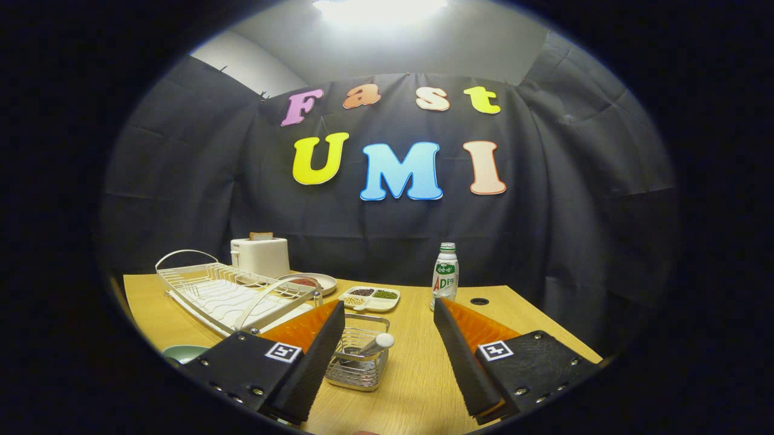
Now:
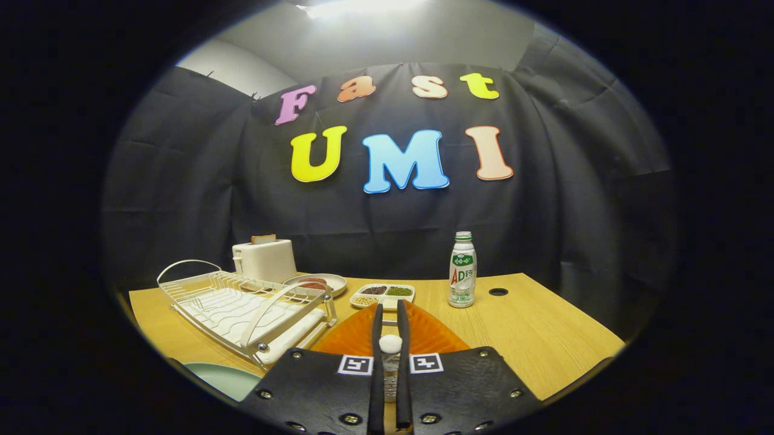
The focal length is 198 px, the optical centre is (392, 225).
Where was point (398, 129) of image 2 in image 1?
[398, 139]
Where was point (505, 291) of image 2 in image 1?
[486, 301]
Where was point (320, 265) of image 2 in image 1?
[313, 265]
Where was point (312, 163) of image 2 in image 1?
[313, 166]
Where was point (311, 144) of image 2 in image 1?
[314, 148]
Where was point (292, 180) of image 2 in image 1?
[293, 182]
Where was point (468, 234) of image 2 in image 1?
[452, 245]
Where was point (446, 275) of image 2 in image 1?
[430, 283]
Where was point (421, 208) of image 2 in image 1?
[413, 218]
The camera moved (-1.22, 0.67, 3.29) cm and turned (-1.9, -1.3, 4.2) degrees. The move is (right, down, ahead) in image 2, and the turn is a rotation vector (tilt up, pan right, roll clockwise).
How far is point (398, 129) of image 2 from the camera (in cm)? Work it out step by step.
Match in image 1: (398, 139)
Lens distortion: too large to triangulate
Depth ≈ 68.9 cm
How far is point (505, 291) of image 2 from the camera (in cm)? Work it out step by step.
Match in image 1: (486, 301)
Lens distortion: too large to triangulate
Depth ≈ 42.6 cm
